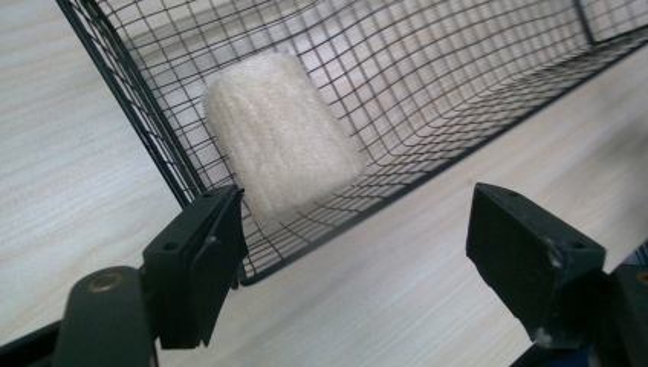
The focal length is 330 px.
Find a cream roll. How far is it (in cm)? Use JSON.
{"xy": [281, 136], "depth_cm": 15.3}
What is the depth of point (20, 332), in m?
0.175
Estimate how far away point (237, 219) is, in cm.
9.4
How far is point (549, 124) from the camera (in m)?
0.287
